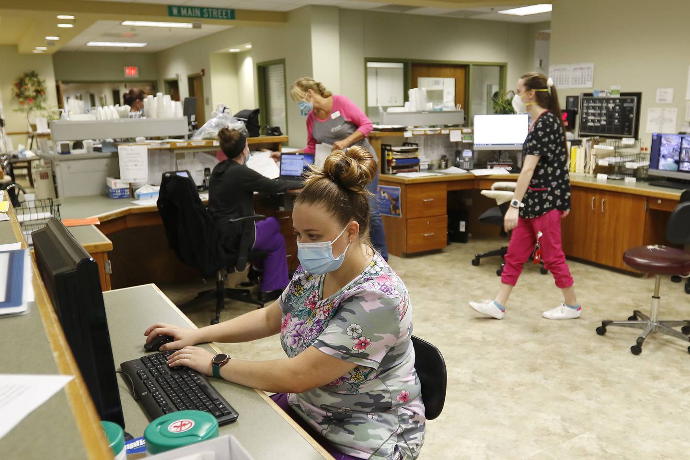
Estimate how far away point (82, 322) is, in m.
0.971
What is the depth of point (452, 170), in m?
5.277
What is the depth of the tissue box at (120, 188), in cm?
406.6
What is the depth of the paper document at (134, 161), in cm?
411.3
